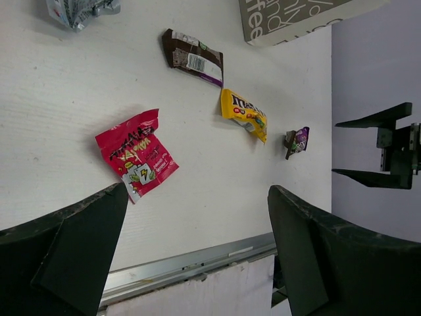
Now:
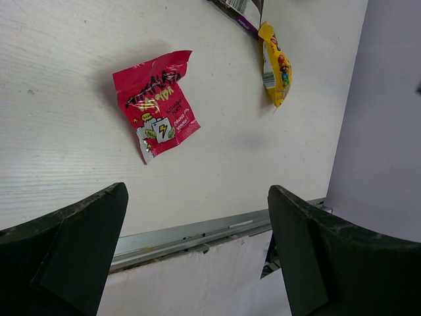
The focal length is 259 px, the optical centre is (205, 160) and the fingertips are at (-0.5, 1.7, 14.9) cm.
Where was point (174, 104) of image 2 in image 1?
[151, 151]
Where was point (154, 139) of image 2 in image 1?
[138, 182]
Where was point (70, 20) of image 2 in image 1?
[61, 103]
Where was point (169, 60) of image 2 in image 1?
[141, 118]
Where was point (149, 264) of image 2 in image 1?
[148, 293]
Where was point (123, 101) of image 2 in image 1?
[107, 155]
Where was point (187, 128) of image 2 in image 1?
[167, 169]
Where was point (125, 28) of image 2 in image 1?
[105, 101]
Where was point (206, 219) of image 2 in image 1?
[201, 248]
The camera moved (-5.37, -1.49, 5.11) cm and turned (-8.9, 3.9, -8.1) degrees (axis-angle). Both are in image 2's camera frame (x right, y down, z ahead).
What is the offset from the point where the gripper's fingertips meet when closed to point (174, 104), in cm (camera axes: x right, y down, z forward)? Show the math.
Match in image 1: (151, 151)
Lens distortion: small
Without the rotation = (151, 151) rotated by (8.9, -3.9, 8.1) degrees = (136, 101)
Shift in x = 136 - 174 = -38 px
Pixels from centre = 136 - 205 = -69 px
Depth = (focal length × move right - pixels from centre × move ahead) / shift = (259 × (-5.37) - (-69) × 5.11) / (-38) = (-1390.83 - (-352.59)) / (-38) = -1038.24 / (-38) = 27.3 cm
Right of the camera = (x - centre x) × depth / focal length = (174 - 205) × 27.3 / 259 = -3.3 cm
Down from the camera = (y - centre y) × depth / focal length = (104 - 160) × 27.3 / 259 = -5.9 cm
Offset = (right, down, depth) - fingertips = (-3.3, -5.9, 27.3) - (-0.5, 1.7, 14.9) = (-2.8, -7.6, 12.4) cm
Would closing now pinch that exact spot? no
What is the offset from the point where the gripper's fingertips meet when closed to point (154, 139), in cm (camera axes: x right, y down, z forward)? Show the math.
Match in image 1: (138, 182)
Lens distortion: small
Without the rotation = (138, 182) rotated by (8.9, -3.9, 8.1) degrees = (119, 131)
Shift in x = 119 - 154 = -35 px
Pixels from centre = 119 - 205 = -86 px
Depth = (focal length × move right - pixels from centre × move ahead) / shift = (259 × (-5.37) - (-86) × 5.11) / (-35) = (-1390.83 - (-439.46)) / (-35) = -951.37 / (-35) = 27.2 cm
Right of the camera = (x - centre x) × depth / focal length = (154 - 205) × 27.2 / 259 = -5.4 cm
Down from the camera = (y - centre y) × depth / focal length = (139 - 160) × 27.2 / 259 = -2.2 cm
Offset = (right, down, depth) - fingertips = (-5.4, -2.2, 27.2) - (-0.5, 1.7, 14.9) = (-4.9, -3.9, 12.3) cm
Would closing now pinch that exact spot? no
